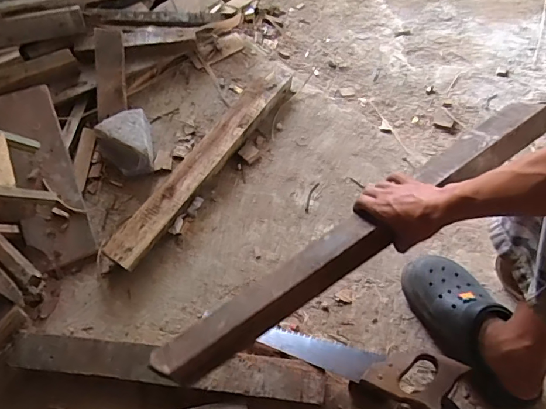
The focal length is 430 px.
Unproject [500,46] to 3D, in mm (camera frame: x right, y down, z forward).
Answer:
(647, -448, 1244)

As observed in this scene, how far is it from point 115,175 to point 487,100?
93.2 cm

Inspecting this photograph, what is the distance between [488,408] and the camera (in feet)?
2.219

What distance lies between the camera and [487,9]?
4.383 feet

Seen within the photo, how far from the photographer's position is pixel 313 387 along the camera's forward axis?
66.2 centimetres

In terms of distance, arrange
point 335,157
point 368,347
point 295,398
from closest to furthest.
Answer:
point 295,398 < point 368,347 < point 335,157

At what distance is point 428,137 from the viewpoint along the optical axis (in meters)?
1.028

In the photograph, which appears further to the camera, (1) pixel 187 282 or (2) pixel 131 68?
(2) pixel 131 68

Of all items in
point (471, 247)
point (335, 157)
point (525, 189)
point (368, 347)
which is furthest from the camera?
point (335, 157)

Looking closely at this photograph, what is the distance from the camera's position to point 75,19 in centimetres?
104.1

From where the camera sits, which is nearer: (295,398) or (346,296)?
(295,398)

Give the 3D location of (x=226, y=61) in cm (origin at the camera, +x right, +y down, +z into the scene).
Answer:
(-11.9, -36.5, 110.8)

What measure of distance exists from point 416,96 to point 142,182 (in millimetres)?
715

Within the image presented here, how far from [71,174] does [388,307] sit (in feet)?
2.223

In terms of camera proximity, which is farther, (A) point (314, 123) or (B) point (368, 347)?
(A) point (314, 123)

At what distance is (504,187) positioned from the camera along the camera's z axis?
44.3 centimetres

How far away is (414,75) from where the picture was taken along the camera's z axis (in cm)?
115.8

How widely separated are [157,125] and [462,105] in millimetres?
756

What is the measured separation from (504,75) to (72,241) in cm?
114.3

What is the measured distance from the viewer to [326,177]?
0.914 meters

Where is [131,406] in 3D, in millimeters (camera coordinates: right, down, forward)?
(-223, 318, 667)

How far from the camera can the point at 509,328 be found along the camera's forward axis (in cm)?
61.1

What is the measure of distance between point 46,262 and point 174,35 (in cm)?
61.7
